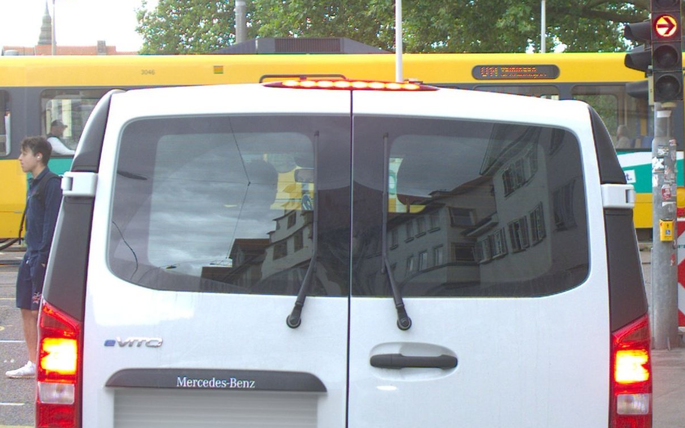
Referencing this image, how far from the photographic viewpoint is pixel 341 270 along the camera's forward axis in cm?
543

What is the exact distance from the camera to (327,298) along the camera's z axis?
542cm

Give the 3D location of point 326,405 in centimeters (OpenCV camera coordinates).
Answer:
(-4, 53, 541)

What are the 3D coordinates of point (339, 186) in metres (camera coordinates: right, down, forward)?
(-0.01, -0.08, 5.48)

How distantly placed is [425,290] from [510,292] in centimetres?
25

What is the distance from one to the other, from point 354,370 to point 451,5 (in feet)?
148

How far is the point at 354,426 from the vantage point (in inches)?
215

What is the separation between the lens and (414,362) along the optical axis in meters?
5.45

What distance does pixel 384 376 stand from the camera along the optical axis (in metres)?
5.40

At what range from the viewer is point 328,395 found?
5.40m

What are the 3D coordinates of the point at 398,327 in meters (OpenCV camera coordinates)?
(0.16, 0.32, 5.45)

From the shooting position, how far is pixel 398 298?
17.8ft

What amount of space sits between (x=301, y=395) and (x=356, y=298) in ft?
1.05

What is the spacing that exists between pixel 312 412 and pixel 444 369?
1.29 ft

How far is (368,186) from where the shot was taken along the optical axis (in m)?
5.48

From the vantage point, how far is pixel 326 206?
17.7 ft
